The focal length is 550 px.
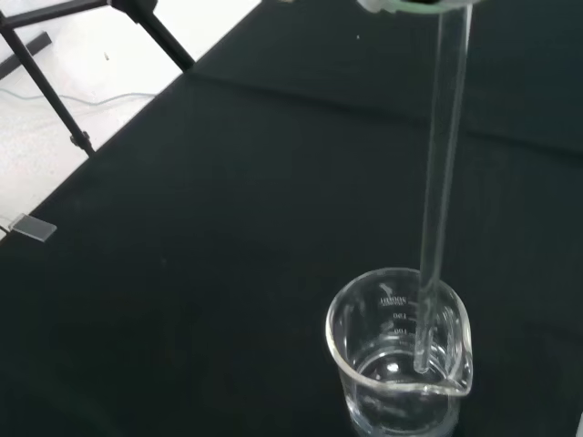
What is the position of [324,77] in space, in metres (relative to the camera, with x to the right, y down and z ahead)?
(0.032, -0.147, 0.579)

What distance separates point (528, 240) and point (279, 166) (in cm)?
21.5

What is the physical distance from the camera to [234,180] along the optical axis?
0.493 m

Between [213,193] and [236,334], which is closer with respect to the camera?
[236,334]

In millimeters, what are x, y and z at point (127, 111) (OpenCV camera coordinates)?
(-544, -351, 1823)

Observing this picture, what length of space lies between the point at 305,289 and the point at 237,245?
2.86 inches

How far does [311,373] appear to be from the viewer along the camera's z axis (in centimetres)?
35.6

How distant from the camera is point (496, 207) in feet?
1.393

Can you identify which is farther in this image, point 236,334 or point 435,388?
point 236,334

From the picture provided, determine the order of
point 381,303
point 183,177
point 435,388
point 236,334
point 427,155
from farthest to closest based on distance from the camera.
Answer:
point 183,177, point 427,155, point 236,334, point 381,303, point 435,388

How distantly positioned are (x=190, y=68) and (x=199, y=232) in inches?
10.02

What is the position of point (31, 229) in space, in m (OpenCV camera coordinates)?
(-0.230, 0.010, 0.493)

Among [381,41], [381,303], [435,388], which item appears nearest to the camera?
[435,388]

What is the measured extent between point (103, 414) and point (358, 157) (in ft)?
0.930

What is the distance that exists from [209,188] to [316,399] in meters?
0.222

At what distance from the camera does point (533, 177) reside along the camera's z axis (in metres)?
0.439

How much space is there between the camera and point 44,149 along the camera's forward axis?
1725 millimetres

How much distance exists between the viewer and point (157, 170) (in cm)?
51.9

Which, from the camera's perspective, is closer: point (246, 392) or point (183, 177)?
point (246, 392)

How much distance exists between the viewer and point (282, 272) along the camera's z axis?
0.415m

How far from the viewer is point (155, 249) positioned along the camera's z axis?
0.452 meters

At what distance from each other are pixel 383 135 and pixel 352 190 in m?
0.074

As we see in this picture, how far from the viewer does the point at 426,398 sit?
10.18 inches
